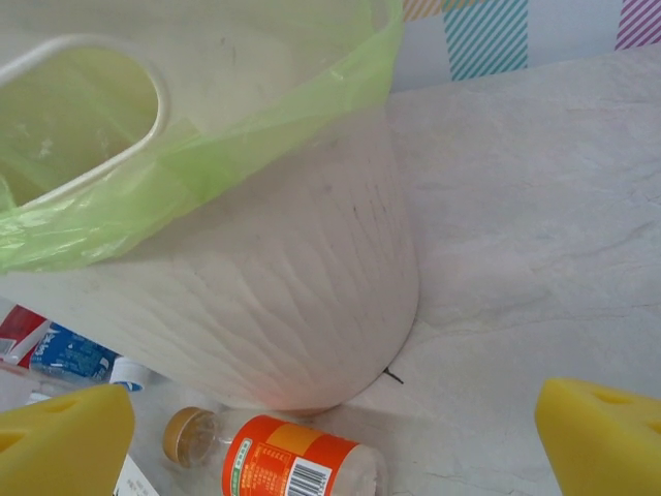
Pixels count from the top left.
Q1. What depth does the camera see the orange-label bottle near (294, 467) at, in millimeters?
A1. Looks like 225 mm.

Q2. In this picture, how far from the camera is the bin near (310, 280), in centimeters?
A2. I'd estimate 19.3 cm.

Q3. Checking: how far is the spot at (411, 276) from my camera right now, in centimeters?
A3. Estimated at 29.1 cm.

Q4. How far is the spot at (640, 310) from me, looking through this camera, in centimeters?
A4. Somewhere near 26.9 cm.

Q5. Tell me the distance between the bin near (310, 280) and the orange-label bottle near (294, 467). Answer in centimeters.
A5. The distance is about 11.2 cm.

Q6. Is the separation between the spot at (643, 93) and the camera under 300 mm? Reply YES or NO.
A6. NO.

